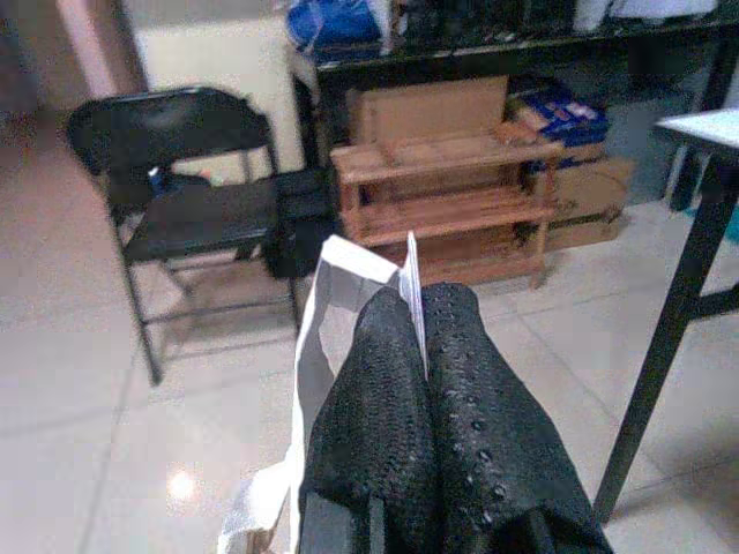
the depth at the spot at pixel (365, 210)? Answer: ~1.326 m.
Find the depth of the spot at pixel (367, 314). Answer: ~0.080 m.
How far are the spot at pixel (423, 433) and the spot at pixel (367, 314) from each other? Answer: ~0.026 m.
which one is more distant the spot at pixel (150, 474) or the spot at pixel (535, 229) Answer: The spot at pixel (535, 229).
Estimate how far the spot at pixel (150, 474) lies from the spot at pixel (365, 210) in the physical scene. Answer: ~0.816 m.
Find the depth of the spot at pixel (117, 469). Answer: ~0.947 m.
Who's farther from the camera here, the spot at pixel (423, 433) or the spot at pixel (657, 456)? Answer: The spot at pixel (657, 456).
